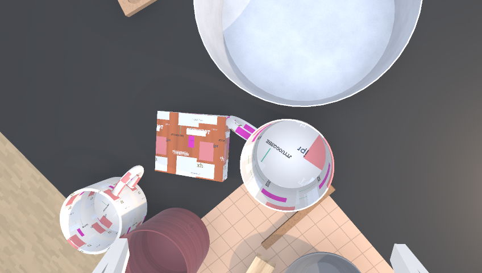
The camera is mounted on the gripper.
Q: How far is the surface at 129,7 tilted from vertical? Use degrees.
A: 90
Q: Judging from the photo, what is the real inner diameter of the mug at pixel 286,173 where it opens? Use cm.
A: 9.4
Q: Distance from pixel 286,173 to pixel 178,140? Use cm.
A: 14.5
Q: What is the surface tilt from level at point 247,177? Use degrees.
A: 87
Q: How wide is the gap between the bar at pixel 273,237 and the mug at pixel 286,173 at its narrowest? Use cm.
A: 1.5
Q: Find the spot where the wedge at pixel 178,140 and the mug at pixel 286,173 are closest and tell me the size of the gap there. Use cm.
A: 1.2
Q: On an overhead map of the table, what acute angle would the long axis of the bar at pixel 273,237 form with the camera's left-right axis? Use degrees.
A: 44
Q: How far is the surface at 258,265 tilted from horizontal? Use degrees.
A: 0
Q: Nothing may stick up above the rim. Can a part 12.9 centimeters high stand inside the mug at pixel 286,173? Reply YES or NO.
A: NO.
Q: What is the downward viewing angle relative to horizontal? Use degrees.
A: 79
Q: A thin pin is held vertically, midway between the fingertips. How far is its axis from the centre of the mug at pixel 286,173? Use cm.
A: 1.9
